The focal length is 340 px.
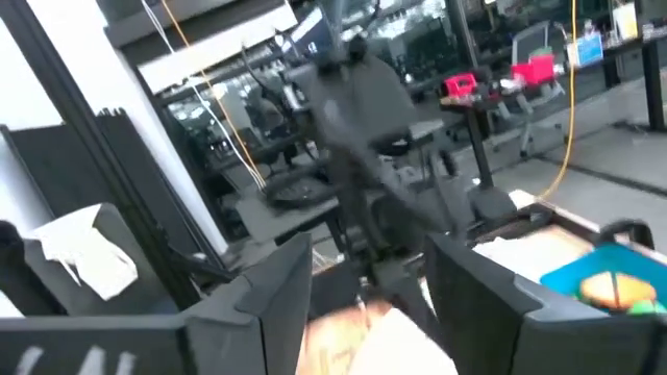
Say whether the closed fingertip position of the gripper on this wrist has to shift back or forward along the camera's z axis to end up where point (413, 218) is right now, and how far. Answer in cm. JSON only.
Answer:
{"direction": "forward", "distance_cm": 11.0}

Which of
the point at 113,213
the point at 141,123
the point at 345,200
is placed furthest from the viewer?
the point at 141,123

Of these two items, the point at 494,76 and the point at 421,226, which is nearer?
the point at 421,226

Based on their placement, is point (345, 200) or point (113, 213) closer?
point (345, 200)

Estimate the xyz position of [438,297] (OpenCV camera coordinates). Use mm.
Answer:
(27, 30, 93)

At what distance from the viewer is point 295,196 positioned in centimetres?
120.9

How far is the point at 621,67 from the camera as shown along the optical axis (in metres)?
3.775

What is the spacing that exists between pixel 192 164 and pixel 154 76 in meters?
0.921

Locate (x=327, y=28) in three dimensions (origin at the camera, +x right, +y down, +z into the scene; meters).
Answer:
(-0.042, -0.524, 1.107)

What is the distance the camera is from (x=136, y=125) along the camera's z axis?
3.200 m

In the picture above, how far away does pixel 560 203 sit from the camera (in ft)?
7.317

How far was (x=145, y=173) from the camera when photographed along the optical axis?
3135 millimetres

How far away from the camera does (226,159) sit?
363.9 cm

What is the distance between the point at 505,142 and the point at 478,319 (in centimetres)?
394.0

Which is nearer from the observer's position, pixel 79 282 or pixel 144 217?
pixel 144 217

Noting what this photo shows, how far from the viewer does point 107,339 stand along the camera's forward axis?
35 mm

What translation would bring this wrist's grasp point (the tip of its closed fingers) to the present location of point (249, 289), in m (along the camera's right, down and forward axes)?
(-0.029, 0.002, -0.041)

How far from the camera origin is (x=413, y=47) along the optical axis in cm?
372.0

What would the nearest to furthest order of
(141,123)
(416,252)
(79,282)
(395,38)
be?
1. (416,252)
2. (79,282)
3. (141,123)
4. (395,38)

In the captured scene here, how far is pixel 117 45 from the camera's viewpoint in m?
3.117

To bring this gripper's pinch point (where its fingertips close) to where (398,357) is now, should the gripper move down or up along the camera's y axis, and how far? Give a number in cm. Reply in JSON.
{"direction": "down", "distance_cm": 23.2}

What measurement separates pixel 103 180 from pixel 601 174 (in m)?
2.908

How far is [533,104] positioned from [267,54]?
259.6 centimetres

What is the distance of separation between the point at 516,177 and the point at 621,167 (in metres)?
0.687

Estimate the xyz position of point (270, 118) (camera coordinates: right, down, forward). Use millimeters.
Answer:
(-734, -727, 3528)

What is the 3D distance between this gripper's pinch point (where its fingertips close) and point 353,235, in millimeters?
157

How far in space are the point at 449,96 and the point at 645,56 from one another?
1433 mm
